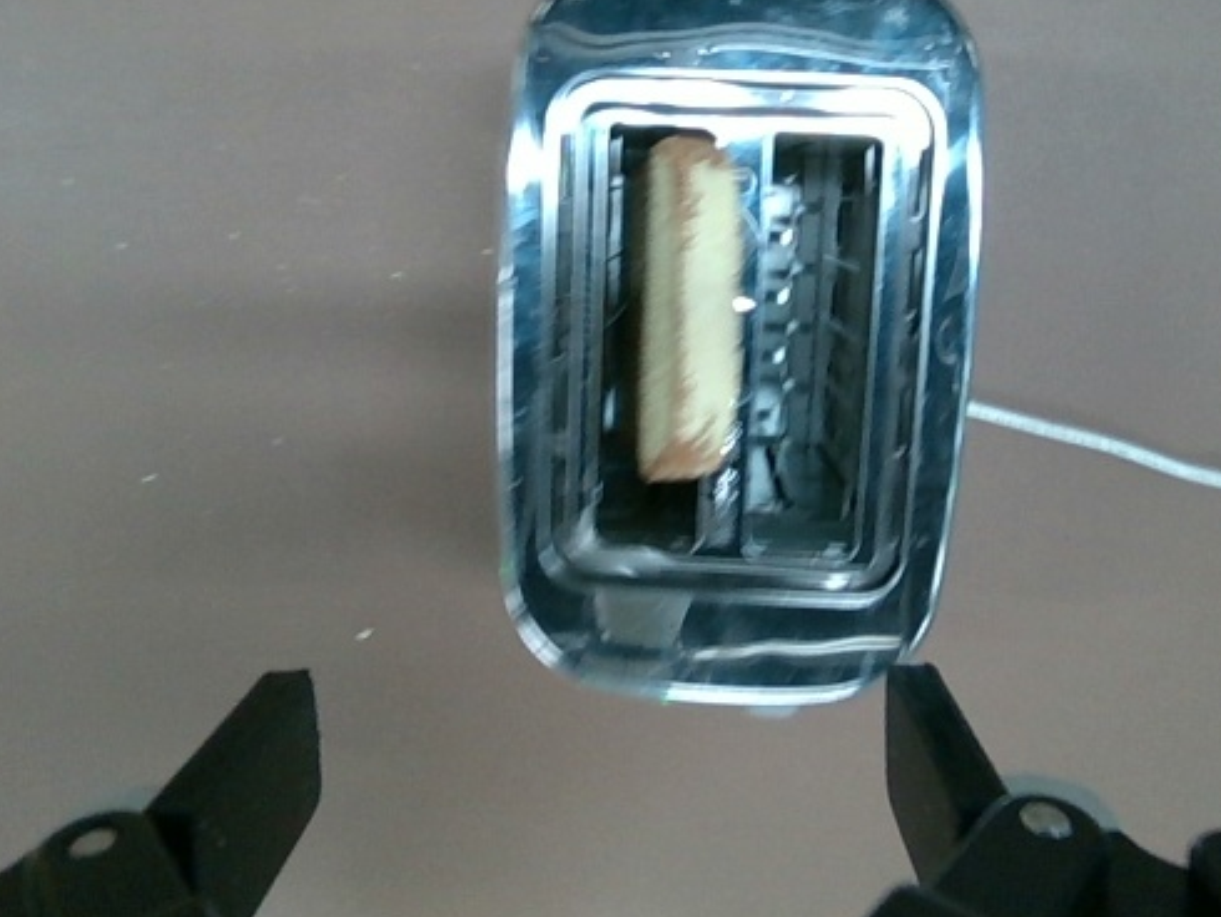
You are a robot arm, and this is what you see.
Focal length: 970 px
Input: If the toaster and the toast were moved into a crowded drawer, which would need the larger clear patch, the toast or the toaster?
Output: the toaster
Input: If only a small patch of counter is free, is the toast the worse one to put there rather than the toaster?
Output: no
